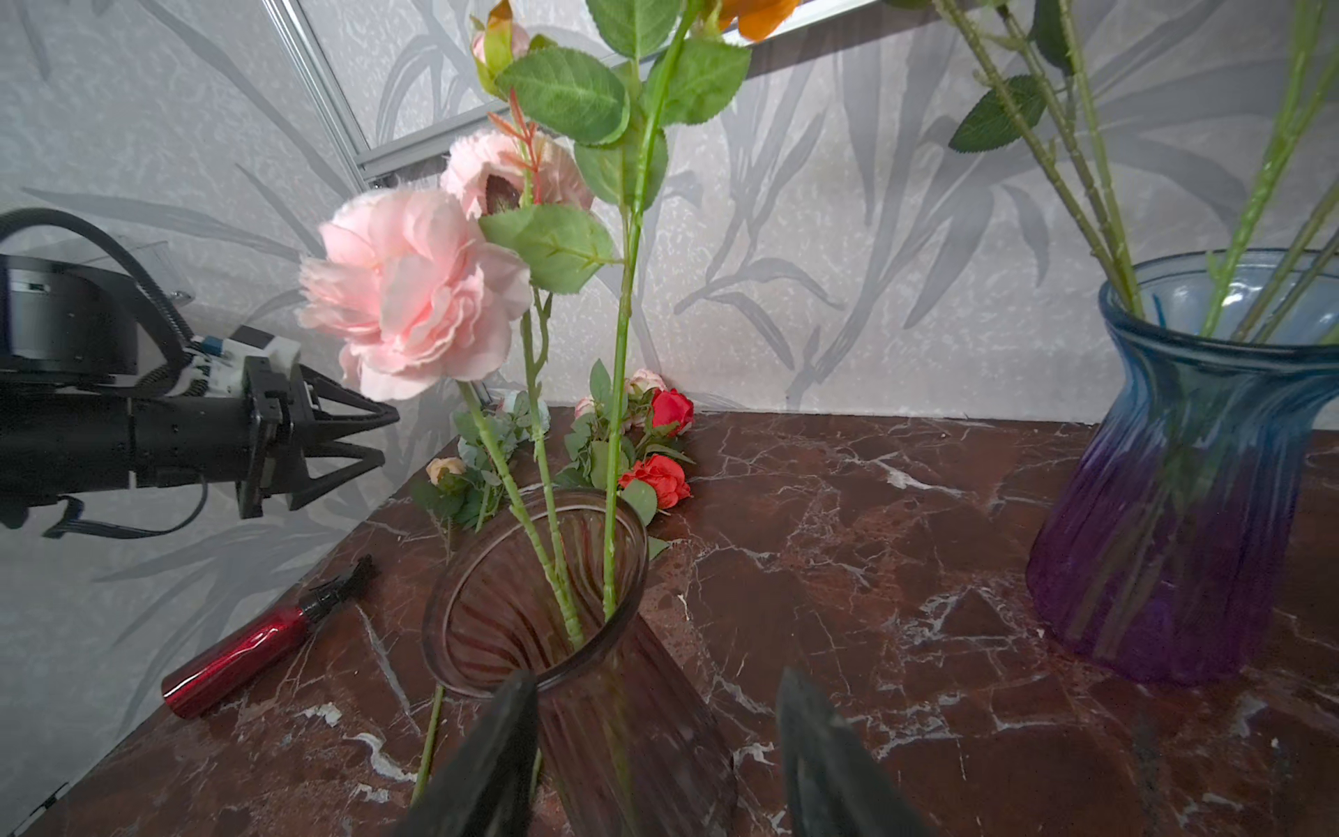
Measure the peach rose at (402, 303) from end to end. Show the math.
Real span ≈ 6.7 cm
Edge pixels: (344, 368), (476, 224)
Span in the image = √((476 − 344)² + (368 − 224)²) = 195 px
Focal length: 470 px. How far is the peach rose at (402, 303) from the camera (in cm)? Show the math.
Depth = focal length × real span / span in the image = 470 × 6.7 / 195 = 16.1 cm
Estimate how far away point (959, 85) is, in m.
0.402
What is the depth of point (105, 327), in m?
0.276
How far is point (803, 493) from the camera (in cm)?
49.1
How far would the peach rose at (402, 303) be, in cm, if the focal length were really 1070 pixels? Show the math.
Depth = focal length × real span / span in the image = 1070 × 6.7 / 195 = 36.8 cm
